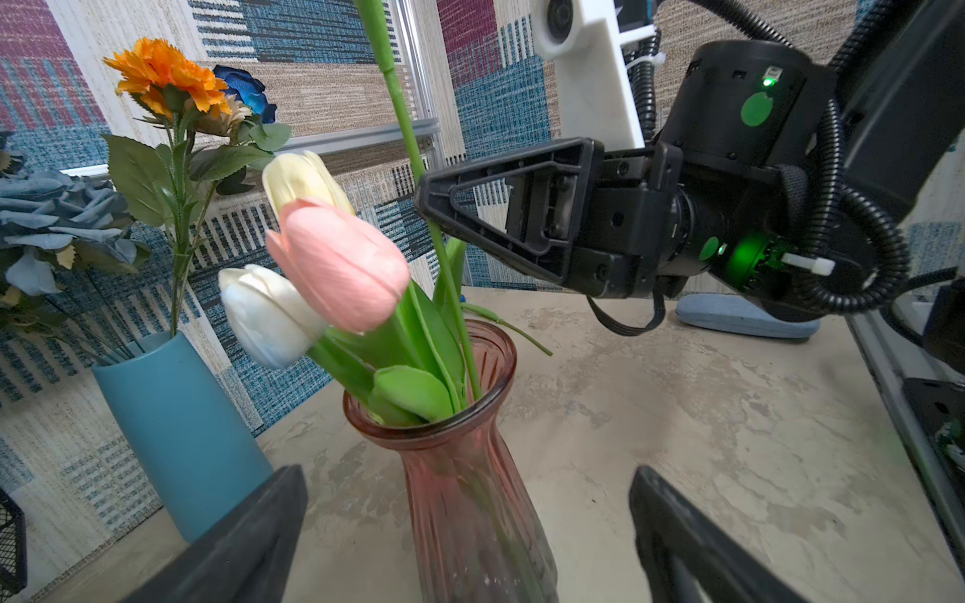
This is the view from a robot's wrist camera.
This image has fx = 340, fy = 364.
If the image were displayed upside down on a monitor, which of the blue vase or the white tulip at pixel (276, 325) would a viewer see further up the screen?
The blue vase
Camera's-eye view: which sideways move, left or right, would carry the gripper clear of the blue vase?
Right
If a level laser beam moves downward across the image from its top, which of the blue vase or the pink tulip at pixel (343, 265) does it cross first?
The pink tulip
Suppose the image is mirrored so that its top and bottom trade places. Is the blue vase then on the left or right side?
Left
If I widen the canvas only on the side opposite where the white tulip at pixel (276, 325) lies relative to the gripper, do I extend the right or left edge?
Right
Suppose the blue vase and the white tulip at pixel (276, 325) traded spots. Would the blue vase then be nearer the camera than the white tulip at pixel (276, 325)?
Yes
